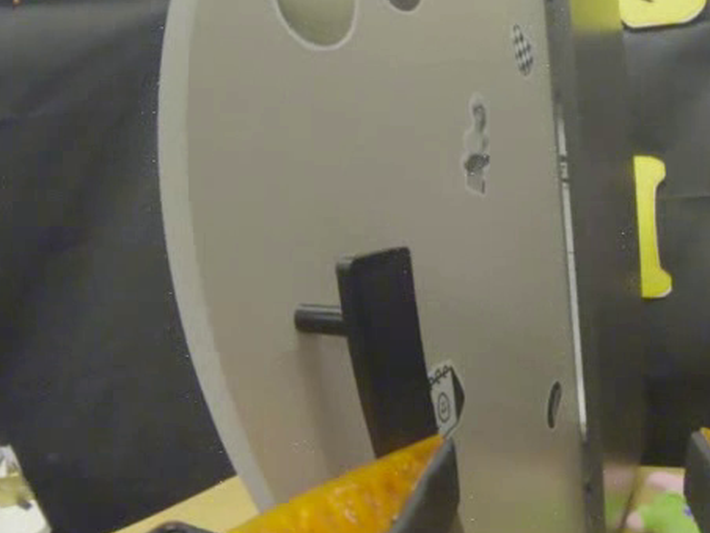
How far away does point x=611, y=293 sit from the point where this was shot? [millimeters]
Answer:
476 millimeters
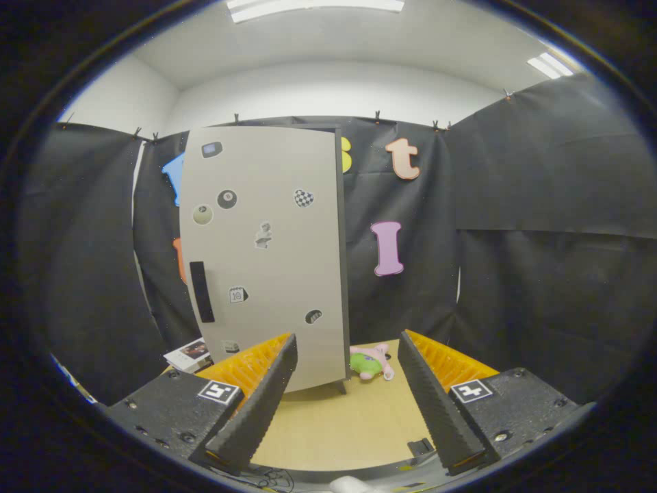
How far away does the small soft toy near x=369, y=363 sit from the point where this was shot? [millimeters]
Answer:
721 millimeters
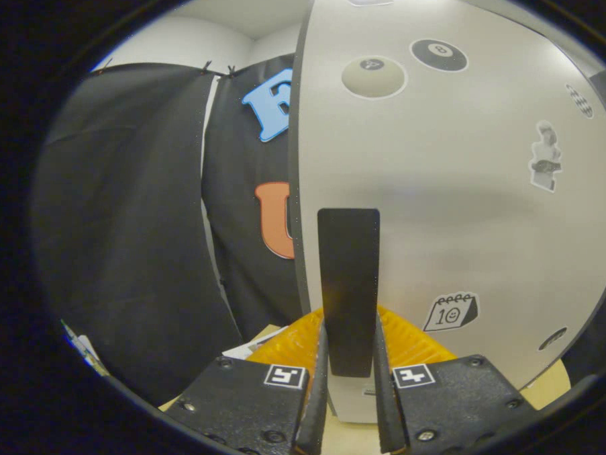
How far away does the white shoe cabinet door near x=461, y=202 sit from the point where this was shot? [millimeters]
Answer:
104 millimeters
